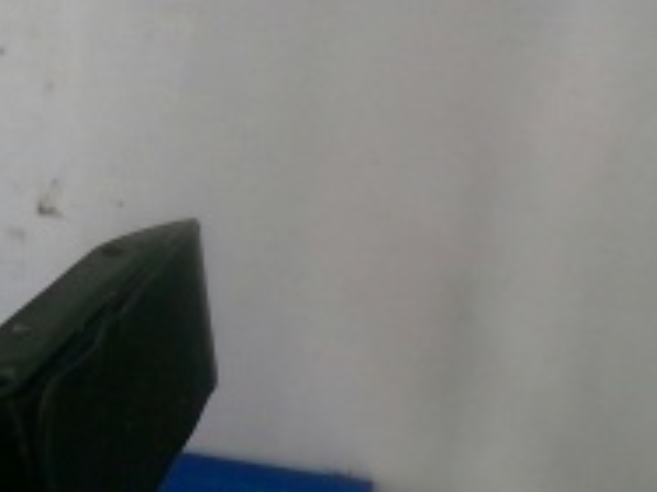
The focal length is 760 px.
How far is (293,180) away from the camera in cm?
25.1

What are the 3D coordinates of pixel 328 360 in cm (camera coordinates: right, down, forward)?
(0.1, 3.8, 26.3)

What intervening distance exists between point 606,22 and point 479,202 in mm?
69

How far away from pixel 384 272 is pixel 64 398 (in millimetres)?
187

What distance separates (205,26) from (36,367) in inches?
7.60

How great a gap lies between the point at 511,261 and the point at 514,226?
0.46 inches

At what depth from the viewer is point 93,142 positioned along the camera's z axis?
260mm

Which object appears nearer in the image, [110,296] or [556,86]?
[110,296]

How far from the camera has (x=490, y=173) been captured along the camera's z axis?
23.9 centimetres

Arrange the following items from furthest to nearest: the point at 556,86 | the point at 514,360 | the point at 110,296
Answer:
the point at 514,360 > the point at 556,86 > the point at 110,296

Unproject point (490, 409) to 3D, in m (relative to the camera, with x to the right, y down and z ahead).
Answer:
(0.056, 0.056, 0.257)

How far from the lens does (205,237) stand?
26.1cm

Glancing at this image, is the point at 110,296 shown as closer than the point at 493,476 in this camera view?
Yes

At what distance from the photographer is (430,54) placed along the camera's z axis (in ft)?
0.767

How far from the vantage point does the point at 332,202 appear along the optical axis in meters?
0.250

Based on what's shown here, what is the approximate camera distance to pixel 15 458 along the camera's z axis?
6.7 cm

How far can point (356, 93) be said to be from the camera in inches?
9.47

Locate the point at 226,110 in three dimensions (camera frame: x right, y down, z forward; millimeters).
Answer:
(-31, -43, 249)

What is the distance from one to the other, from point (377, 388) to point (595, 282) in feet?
0.268

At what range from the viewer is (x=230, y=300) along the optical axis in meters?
0.264

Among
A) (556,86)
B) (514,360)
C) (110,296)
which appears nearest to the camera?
(110,296)

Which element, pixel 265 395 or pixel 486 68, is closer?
pixel 486 68
